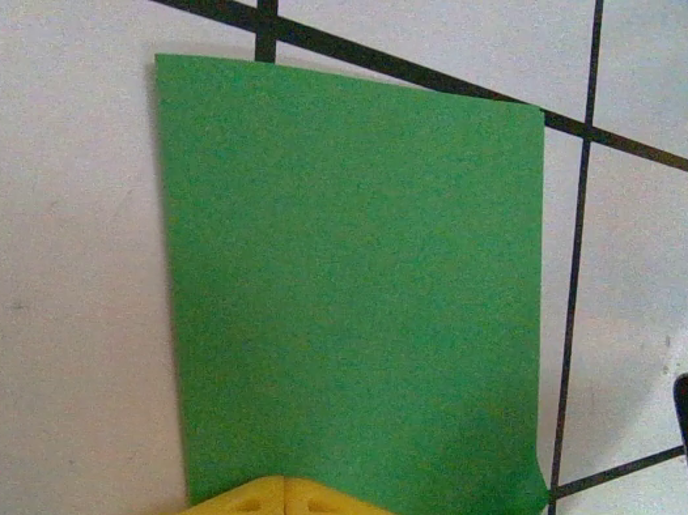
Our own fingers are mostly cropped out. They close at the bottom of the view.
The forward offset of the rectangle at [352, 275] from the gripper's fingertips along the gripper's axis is 23 mm.
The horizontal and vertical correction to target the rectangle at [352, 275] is 14 mm right and 35 mm up.
